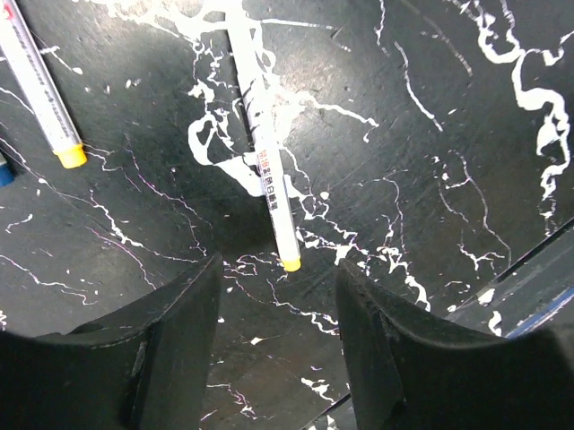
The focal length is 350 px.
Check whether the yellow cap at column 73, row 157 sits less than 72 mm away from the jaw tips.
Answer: Nope.
